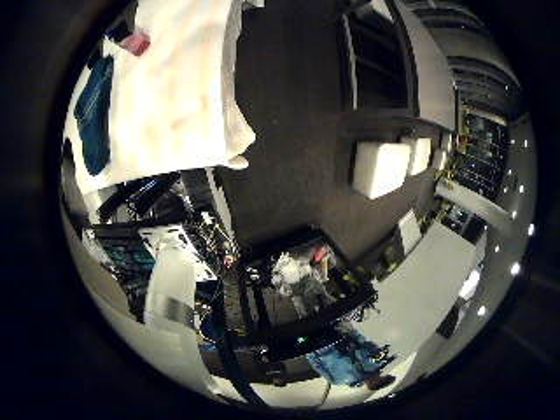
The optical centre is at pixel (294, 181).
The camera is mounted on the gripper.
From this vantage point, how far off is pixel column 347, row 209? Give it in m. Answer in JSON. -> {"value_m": 1.331}
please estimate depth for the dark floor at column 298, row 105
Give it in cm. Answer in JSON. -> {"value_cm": 85.8}
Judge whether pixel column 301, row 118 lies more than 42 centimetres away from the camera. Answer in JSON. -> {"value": true}
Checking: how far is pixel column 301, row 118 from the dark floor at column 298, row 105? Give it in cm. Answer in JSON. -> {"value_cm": 8.9}
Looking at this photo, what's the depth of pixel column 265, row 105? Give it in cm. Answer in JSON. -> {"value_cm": 77.2}
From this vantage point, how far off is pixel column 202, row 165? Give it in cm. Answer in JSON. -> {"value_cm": 22.2}
